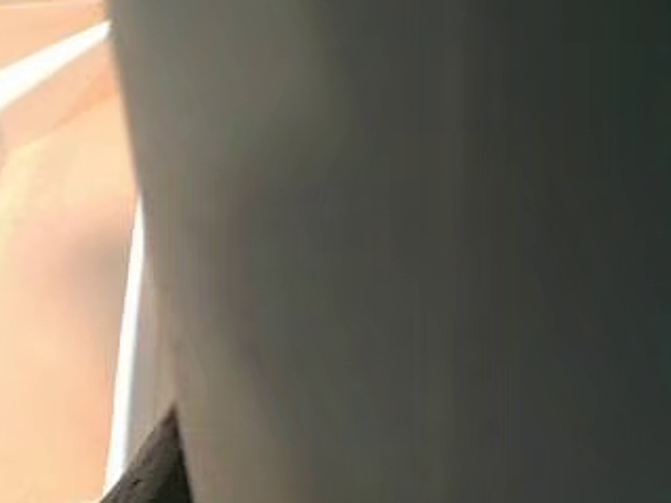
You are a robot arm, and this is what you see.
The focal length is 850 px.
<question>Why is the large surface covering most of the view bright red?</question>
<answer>The large surface is not bright red; it is dark grey.</answer>
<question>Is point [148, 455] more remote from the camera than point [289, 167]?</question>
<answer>Yes.</answer>
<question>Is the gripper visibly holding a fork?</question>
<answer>No, there is no fork visible in the photo.</answer>
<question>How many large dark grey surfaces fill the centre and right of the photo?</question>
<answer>One large dark grey surface fills the centre and right of the photo.</answer>
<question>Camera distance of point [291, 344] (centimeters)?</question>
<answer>Point [291, 344] sits about 5 cm away.</answer>
